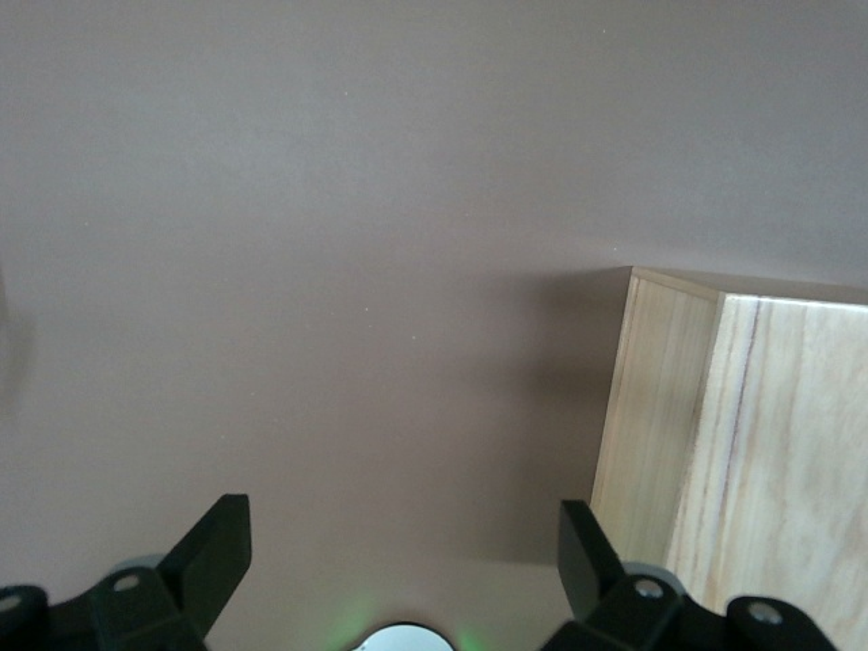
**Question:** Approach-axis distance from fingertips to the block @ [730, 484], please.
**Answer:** Close to 281 mm.

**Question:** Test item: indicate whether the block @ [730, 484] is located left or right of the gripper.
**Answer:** Right, as far as I can tell.

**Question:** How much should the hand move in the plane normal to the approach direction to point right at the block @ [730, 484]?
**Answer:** Shift 263 mm to the right and 96 mm down.

